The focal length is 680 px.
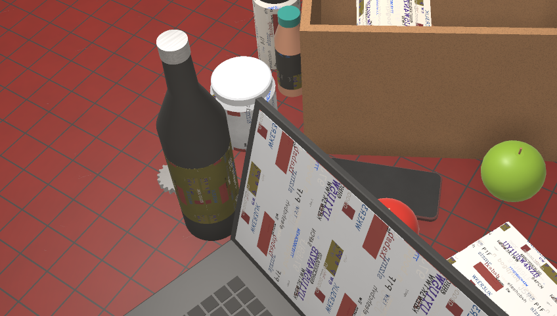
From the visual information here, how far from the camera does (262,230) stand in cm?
77.5

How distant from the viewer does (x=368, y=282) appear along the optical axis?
65.6 cm

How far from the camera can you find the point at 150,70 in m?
1.048

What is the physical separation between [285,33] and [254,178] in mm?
250

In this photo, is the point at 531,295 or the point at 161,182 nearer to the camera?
the point at 531,295

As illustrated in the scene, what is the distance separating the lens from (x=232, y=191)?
806 millimetres

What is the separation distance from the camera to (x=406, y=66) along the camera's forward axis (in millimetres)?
788

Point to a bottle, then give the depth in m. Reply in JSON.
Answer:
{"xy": [288, 51], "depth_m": 0.927}

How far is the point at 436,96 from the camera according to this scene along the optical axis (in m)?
0.822

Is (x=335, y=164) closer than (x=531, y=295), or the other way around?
(x=335, y=164)

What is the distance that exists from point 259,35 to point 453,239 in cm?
39.9

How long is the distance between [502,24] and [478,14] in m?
0.044

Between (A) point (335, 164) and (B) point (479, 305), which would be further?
(A) point (335, 164)

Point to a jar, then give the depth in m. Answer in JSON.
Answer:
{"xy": [242, 93], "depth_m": 0.859}

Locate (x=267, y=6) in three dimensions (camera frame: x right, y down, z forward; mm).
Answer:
(-15, -207, 935)

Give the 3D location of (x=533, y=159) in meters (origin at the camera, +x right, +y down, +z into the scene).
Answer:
(0.306, 0.002, 0.819)

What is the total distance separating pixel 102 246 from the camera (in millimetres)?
859

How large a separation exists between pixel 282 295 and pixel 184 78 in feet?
0.939

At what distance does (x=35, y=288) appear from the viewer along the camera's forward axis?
0.828 m
